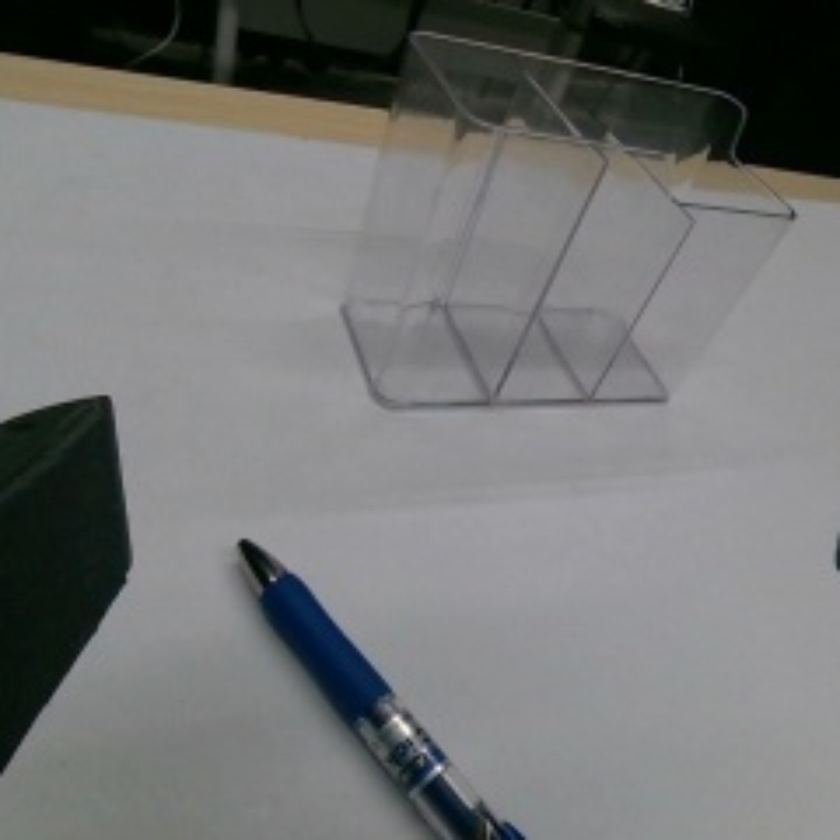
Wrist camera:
Question: Suppose a sheet of paper hides the photo's left half. Would most of the organizer at [575, 225] be hidden?
Answer: no

Question: Assuming x increases rightward, does the organizer at [575, 225] have a larger x-coordinate than the image's centre pixel?
Answer: yes

